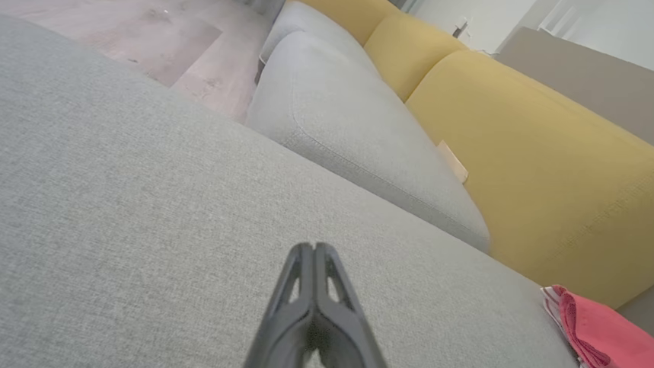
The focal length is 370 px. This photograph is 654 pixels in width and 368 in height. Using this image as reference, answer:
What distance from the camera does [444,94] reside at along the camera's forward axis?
148.6cm

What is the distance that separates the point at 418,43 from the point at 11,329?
6.536ft

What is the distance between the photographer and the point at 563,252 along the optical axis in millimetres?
777

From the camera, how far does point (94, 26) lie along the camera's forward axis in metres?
1.331

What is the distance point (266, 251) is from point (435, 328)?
0.524 ft

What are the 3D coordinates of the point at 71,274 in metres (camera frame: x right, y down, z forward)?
(-0.128, 0.045, 0.175)

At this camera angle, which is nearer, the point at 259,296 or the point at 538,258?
the point at 259,296

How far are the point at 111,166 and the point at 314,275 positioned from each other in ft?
0.726

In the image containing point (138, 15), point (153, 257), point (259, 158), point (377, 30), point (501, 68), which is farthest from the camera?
point (377, 30)

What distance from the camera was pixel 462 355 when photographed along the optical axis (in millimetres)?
302

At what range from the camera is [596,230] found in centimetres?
74.7

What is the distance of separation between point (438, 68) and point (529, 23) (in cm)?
59.1

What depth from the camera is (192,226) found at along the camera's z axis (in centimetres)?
24.7

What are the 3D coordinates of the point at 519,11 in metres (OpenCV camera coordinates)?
(0.926, -0.827, 1.891)

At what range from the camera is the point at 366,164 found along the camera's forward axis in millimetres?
715

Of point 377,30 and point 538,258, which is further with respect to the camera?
point 377,30

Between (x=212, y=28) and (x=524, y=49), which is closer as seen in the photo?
(x=524, y=49)

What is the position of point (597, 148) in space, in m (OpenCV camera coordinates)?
(0.579, -0.075, 0.819)

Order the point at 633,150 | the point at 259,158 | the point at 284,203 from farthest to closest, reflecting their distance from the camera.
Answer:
the point at 633,150, the point at 259,158, the point at 284,203

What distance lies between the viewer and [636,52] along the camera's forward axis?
1530 millimetres

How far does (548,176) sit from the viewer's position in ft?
2.865

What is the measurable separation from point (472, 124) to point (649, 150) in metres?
0.507

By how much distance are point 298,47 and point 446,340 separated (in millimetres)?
1149
